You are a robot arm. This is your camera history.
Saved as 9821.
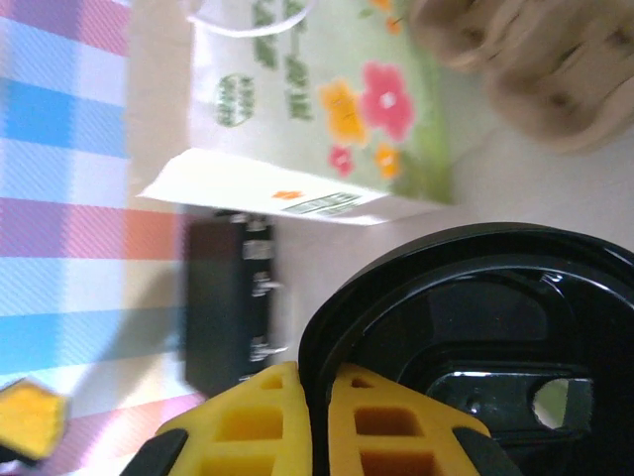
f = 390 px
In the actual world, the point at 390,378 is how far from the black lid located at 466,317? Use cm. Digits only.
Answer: 2.4
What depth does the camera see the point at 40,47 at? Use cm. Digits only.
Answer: 58.9
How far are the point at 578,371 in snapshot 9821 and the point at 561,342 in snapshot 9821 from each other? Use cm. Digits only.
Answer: 0.8
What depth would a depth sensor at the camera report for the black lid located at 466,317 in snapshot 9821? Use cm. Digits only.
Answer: 9.5
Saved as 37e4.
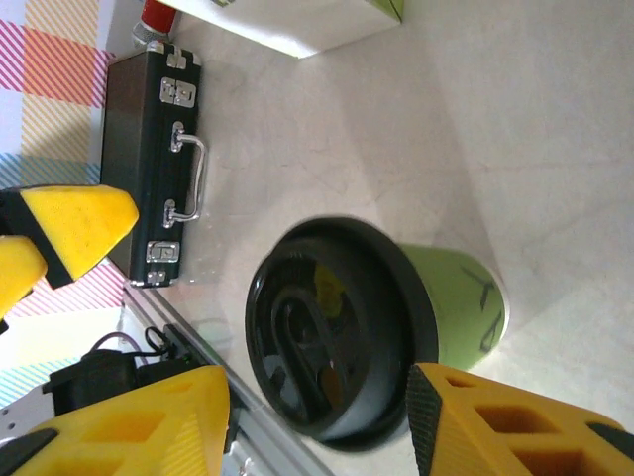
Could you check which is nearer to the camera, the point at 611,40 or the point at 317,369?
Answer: point at 317,369
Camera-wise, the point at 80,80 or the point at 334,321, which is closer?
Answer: point at 334,321
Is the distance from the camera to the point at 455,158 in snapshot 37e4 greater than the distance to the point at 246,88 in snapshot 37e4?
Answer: no
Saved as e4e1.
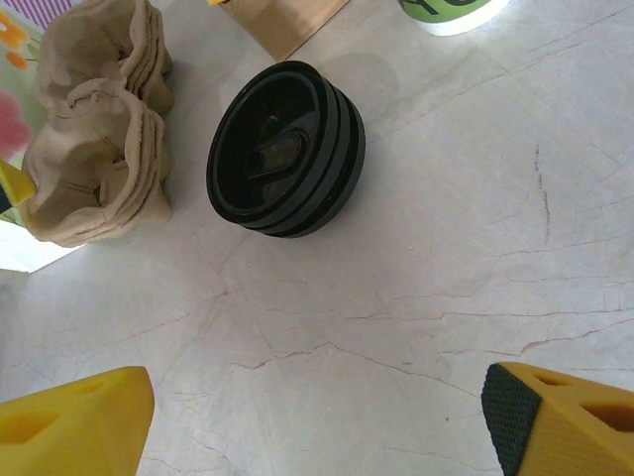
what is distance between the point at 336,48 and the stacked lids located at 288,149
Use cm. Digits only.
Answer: 9.3
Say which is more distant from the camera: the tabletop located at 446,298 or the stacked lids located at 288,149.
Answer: stacked lids
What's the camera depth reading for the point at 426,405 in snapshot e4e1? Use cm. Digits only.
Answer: 17.2
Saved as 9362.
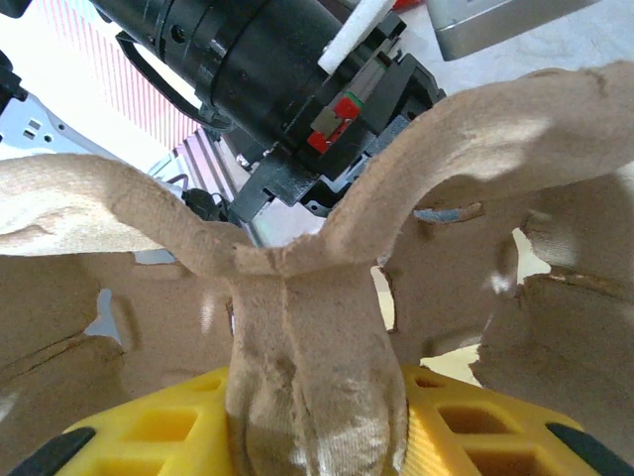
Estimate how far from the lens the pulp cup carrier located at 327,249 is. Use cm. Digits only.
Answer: 6.1
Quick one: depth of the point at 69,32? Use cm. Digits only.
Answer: 56.8
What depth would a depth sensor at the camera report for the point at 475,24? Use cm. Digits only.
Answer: 10.6
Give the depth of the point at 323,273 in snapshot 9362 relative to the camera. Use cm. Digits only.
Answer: 6.5
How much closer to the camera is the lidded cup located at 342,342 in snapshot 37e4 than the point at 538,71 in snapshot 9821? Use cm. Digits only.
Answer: 15.8
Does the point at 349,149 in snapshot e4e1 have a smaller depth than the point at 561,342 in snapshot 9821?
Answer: no
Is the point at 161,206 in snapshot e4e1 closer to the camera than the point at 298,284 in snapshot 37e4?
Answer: no
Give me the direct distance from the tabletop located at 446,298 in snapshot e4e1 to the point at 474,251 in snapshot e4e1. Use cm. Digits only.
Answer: 2.5
